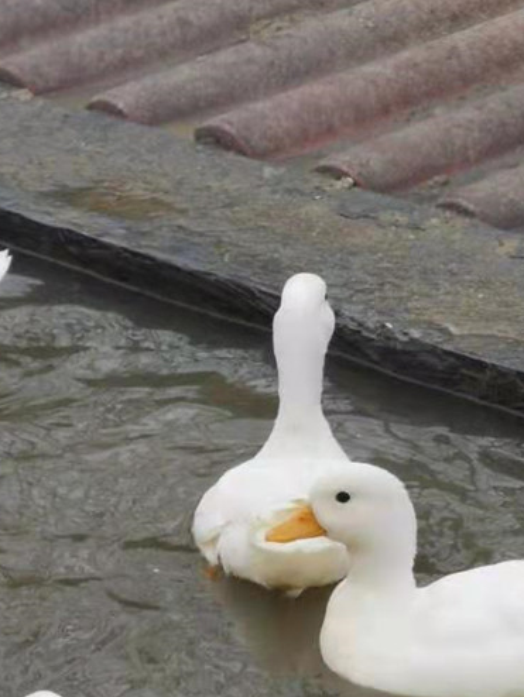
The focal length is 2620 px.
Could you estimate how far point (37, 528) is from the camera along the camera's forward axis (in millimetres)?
5218

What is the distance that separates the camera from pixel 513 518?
17.1 feet

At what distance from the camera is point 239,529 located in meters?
4.95

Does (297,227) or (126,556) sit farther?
(297,227)

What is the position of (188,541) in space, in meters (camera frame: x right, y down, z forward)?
(-0.14, 0.38, 5.16)

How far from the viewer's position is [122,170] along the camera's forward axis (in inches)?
257

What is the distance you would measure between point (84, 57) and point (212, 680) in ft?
9.42

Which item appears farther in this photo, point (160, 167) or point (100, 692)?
point (160, 167)

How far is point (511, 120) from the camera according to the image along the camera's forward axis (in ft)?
21.6

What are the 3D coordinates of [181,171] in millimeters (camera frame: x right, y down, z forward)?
(-200, -440, 6487)

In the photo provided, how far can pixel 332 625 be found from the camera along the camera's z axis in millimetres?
4757

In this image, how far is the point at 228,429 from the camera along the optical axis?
560 cm

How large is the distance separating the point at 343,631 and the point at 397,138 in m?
2.09

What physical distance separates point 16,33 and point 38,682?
3.14 m

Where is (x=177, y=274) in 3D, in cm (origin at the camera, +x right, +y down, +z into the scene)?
(-20, -17, 608)

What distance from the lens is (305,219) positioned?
20.4 feet

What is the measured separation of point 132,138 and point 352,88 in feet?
1.95

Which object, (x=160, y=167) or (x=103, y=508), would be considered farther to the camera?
(x=160, y=167)

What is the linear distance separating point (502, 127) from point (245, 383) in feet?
3.92

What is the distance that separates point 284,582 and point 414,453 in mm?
569

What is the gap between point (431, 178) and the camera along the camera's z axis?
256 inches
